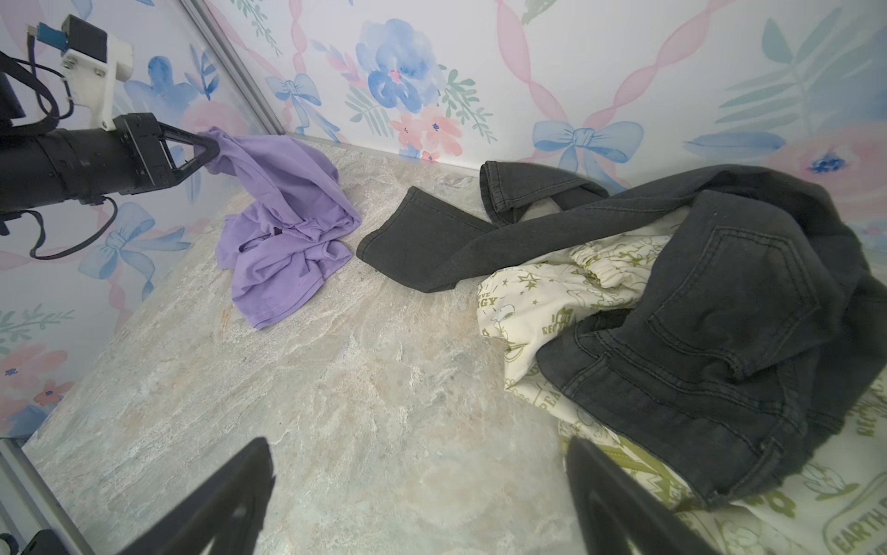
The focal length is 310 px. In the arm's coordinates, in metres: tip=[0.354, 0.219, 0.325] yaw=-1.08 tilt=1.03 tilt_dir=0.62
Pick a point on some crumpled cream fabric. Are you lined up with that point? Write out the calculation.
Crumpled cream fabric: pixel (542, 292)
Going straight down, the gripper lands at: (471, 473)
Gap right in the picture ≈ 0.097 m
Gap up in the picture ≈ 0.160 m
Picture right, in the arm's axes = (cos(yaw), sin(yaw)) = (cos(-1.08), sin(-1.08)) = (0.471, -0.882)
Picture up, in the arm's axes = (-sin(yaw), cos(yaw)) = (0.882, 0.471)
Move = gap right * picture right + gap up * picture up = 0.097 * (0.471, -0.882) + 0.160 * (0.882, 0.471) = (0.187, -0.010) m
Goal = tip + move = (0.354, 0.219) + (0.187, -0.010) = (0.541, 0.209) m
Distance to move = sqrt(0.187^2 + (-0.010)^2) = 0.187 m
Lined up (within 0.02 m)? 0.187 >= 0.02, so no
